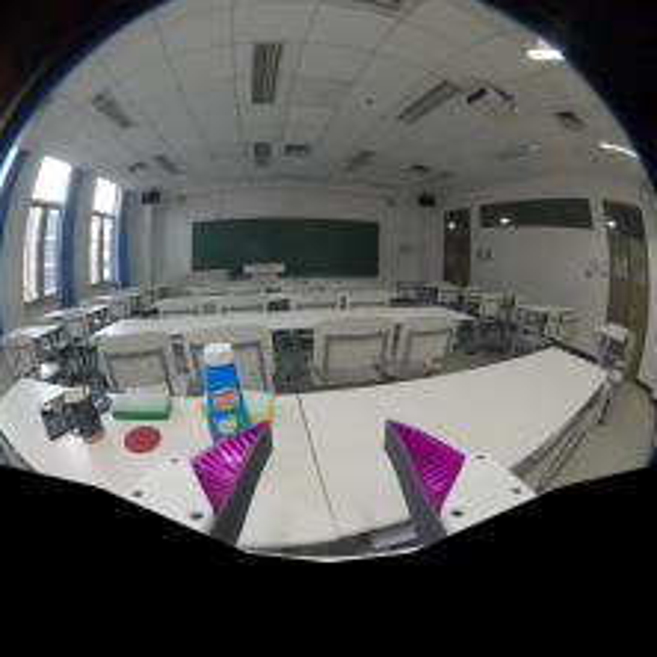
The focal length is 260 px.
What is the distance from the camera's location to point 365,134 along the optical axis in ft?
9.365

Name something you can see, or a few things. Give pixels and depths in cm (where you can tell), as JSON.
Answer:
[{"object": "white desk", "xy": [442, 406], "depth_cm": 55.1}, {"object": "clear plastic bottle", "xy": [223, 392]}, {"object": "dark cup", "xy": [84, 406]}, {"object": "green chalkboard", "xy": [285, 250], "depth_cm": 570.9}]

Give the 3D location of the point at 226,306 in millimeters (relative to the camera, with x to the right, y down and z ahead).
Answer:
(-846, -184, 2032)

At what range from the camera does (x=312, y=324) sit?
1375mm

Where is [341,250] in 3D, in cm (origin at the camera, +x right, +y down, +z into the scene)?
(32.0, -188.6, 604.0)

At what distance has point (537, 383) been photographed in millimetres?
609

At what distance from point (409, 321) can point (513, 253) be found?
4433 mm

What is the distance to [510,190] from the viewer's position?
3.645 metres

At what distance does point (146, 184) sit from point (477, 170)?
652.4 centimetres

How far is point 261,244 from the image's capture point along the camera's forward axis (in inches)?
218.20

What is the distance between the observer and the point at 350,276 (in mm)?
6266

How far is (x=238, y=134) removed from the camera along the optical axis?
8.641ft

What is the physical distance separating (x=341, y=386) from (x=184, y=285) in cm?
367.7

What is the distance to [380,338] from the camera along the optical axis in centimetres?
137.9

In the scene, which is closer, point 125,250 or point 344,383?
point 344,383

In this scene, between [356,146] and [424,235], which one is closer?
[356,146]

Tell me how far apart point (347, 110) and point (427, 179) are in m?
3.135

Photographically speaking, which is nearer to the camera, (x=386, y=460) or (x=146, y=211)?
(x=386, y=460)
